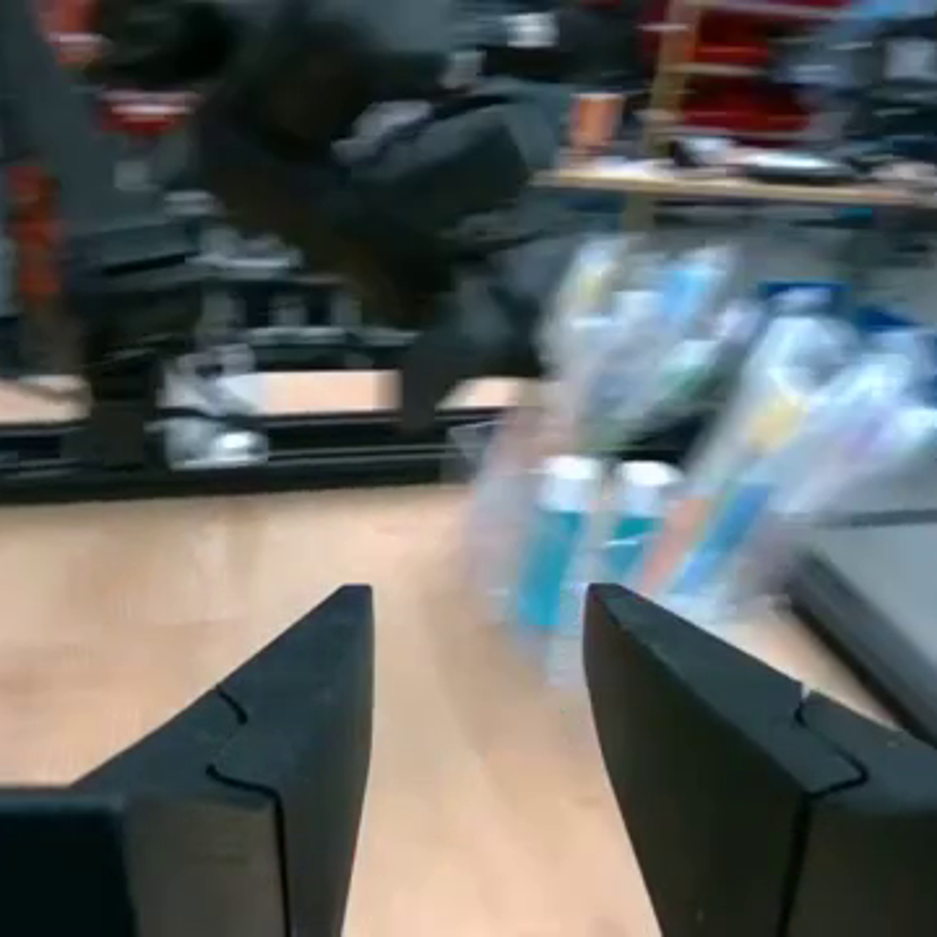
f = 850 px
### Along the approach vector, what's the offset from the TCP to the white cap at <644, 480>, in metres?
0.276 metres

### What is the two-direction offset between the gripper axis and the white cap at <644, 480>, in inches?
right: 4.1 inches; down: 3.4 inches

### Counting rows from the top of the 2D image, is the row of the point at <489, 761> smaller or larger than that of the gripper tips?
larger

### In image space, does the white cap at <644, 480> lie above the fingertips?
yes

